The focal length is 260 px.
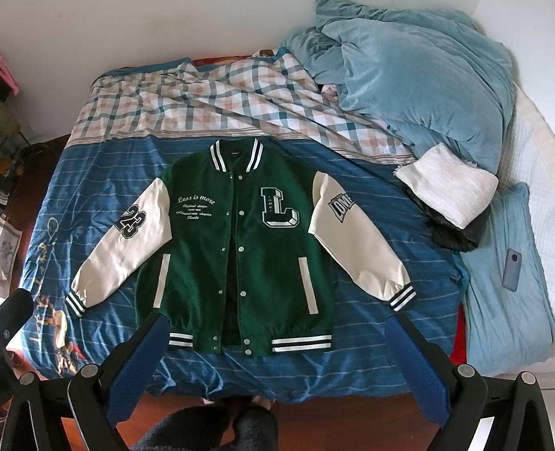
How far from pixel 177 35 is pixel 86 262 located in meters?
1.112

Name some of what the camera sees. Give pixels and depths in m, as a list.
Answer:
- crumpled light-blue duvet (405,81): 0.652 m

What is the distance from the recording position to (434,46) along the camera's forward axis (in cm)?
61.5

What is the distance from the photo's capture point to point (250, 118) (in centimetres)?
90.2

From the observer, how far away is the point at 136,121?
2.940 ft

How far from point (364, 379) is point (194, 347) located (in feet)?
1.511

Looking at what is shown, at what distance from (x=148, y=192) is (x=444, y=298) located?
3.276 feet

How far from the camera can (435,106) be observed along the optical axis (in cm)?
64.5

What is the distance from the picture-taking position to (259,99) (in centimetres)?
91.1

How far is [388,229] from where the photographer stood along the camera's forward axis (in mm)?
757

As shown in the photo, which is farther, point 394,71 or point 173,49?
point 173,49

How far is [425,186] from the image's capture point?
0.781 meters

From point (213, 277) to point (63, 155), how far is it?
35.58 inches

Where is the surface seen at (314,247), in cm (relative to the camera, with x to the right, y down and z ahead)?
(10.1, 6.0, 70.3)

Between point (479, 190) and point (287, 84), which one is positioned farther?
point (287, 84)

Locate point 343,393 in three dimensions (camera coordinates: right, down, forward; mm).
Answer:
(183, 456, 580)

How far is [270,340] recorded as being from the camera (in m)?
0.592
